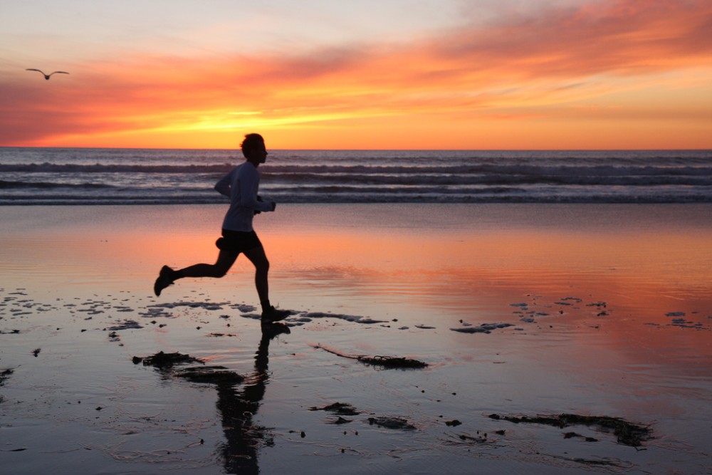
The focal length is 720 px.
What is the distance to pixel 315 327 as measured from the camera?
6.43 meters

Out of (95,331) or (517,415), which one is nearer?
(517,415)

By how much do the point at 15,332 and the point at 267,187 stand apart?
25481mm

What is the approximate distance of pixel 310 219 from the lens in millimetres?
17391

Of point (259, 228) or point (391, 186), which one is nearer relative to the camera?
point (259, 228)

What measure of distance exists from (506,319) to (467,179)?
28.1 m

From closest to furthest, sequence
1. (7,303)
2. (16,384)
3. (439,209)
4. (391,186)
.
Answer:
(16,384) → (7,303) → (439,209) → (391,186)

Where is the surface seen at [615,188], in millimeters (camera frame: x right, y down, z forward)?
(11346, -2148, 31531)

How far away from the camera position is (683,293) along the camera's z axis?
8117 mm

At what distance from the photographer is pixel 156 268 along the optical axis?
9.83 meters

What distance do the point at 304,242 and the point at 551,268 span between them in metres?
4.56

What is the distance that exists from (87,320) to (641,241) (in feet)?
32.8

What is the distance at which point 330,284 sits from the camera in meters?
8.60

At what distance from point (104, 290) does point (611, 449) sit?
6.14 metres

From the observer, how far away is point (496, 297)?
7891 mm

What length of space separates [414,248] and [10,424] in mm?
8636

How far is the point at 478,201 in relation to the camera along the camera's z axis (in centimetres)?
2470

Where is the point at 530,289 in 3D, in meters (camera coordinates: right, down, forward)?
(2.03, 0.60, 8.39)

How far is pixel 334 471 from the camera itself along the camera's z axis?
340cm

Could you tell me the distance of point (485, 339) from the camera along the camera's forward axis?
5984 mm

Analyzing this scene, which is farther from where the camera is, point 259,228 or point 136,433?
point 259,228

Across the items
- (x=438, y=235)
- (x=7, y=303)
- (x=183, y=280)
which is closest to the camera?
(x=7, y=303)

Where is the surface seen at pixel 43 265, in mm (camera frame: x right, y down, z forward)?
(-4261, 379, 9844)
